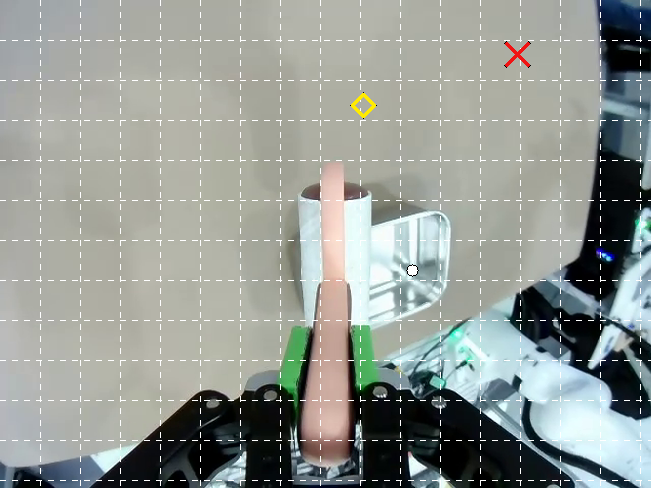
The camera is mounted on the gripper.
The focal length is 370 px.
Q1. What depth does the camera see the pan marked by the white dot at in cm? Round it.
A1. The camera is 48 cm from the pan marked by the white dot.

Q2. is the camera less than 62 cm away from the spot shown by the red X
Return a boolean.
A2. True

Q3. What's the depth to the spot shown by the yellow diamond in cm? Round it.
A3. About 37 cm.

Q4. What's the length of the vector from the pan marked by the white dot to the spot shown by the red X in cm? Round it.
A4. ~35 cm

